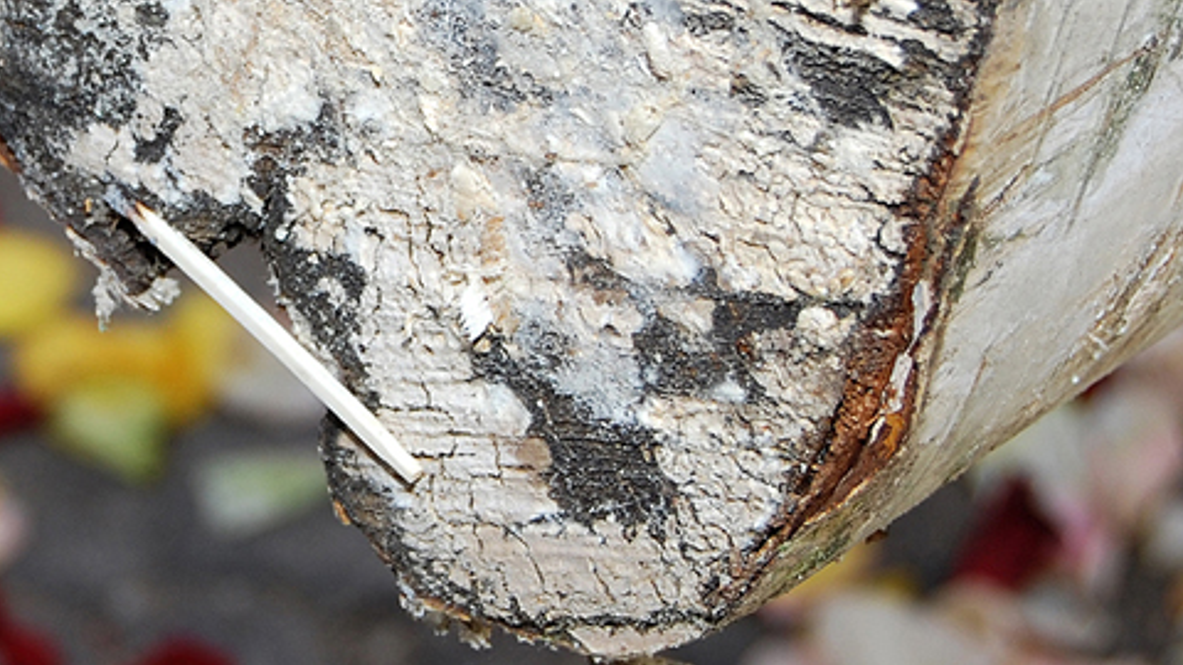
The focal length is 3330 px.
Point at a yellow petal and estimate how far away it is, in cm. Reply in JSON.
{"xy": [112, 360], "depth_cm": 72.1}
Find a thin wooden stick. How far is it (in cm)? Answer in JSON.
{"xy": [274, 338], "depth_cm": 38.8}
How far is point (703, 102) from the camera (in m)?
0.358
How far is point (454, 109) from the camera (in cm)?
37.1
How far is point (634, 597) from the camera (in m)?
0.379
